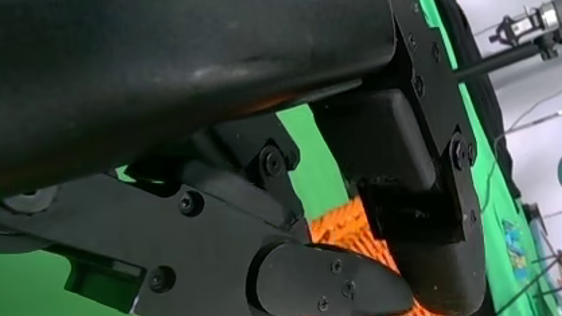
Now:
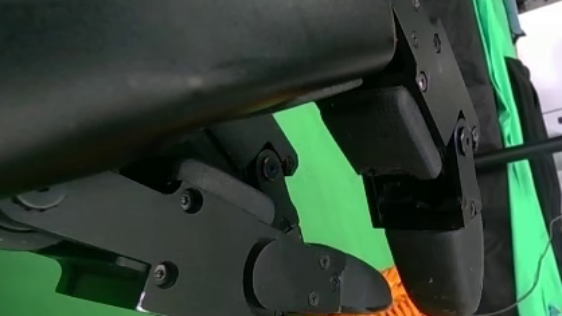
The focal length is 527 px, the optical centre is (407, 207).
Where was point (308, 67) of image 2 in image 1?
on the gripper
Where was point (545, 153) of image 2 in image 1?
[480, 74]
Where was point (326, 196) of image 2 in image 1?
hidden
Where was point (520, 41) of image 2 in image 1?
out of view
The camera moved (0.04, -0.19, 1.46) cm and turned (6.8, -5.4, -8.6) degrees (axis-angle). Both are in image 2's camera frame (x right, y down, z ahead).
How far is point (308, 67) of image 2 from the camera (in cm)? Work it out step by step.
In image 1: it moves with the camera, so can't triangulate
Estimated depth ≈ 7.4 cm
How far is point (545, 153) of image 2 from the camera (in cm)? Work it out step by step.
In image 1: (480, 74)
Lens distortion: small
With the camera's turn undone = (480, 74) rotated by (-6.8, 5.4, 8.6) degrees = (544, 153)
Parallax in x = 544 - 545 = -1 px, too small to triangulate
Estimated depth ≈ 79.8 cm
